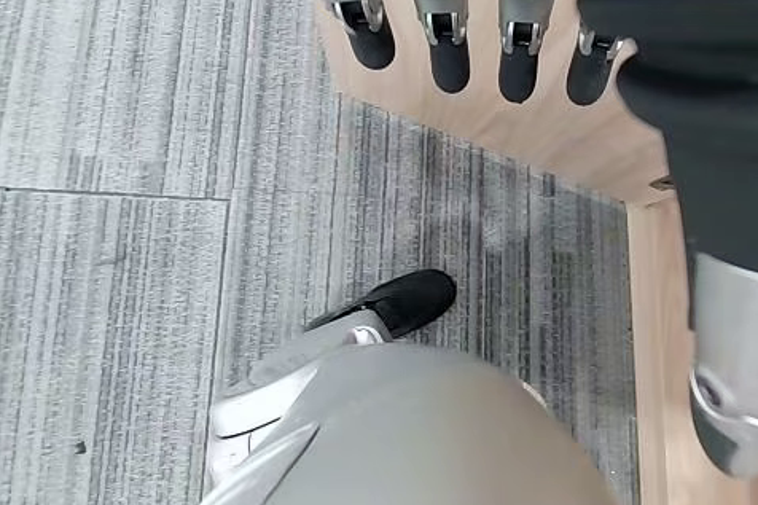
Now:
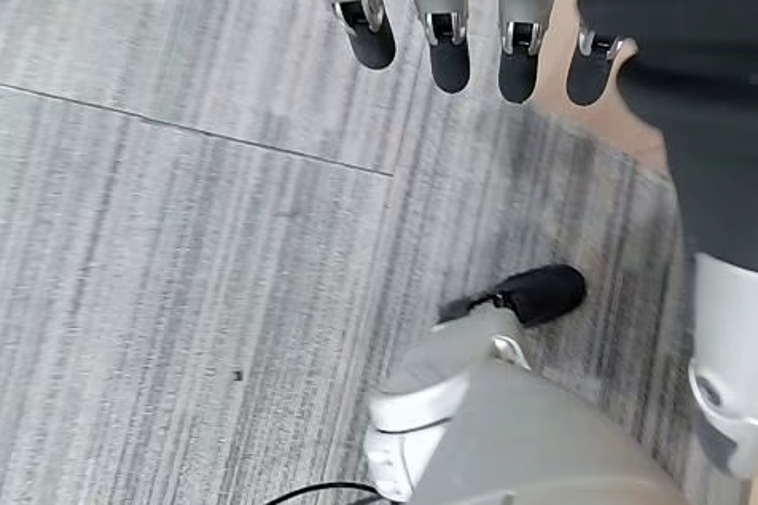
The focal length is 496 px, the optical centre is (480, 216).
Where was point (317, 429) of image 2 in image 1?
[183, 486]
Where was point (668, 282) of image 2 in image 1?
[532, 258]
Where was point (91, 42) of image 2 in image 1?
out of view
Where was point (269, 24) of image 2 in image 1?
[63, 62]
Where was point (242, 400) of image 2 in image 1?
[90, 474]
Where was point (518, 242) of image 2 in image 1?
[377, 246]
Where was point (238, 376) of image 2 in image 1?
[80, 449]
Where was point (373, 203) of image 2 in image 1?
[211, 232]
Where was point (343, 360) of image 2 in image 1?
[201, 406]
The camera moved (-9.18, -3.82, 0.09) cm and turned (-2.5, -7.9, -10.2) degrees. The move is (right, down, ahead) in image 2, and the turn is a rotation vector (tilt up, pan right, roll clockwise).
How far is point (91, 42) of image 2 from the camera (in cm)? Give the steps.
Match in image 1: out of view, so can't triangulate
Depth ≈ 57.6 cm
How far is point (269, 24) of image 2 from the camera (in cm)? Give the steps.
Match in image 1: (63, 62)
Lens distortion: small
Corrected for the turn = (63, 62) rotated by (2.5, 7.9, 10.2) degrees = (194, -7)
Disparity in x = 194 - 269 = -75 px
Pixels from centre = 194 - 480 = -286 px
Depth = (focal length · move right - pixels from centre · move ahead) / disparity = (496 · (-9.18) - (-286) · 0.09) / (-75) = (-4553.28 - (-25.74)) / (-75) = -4527.54 / (-75) = 60.4 cm
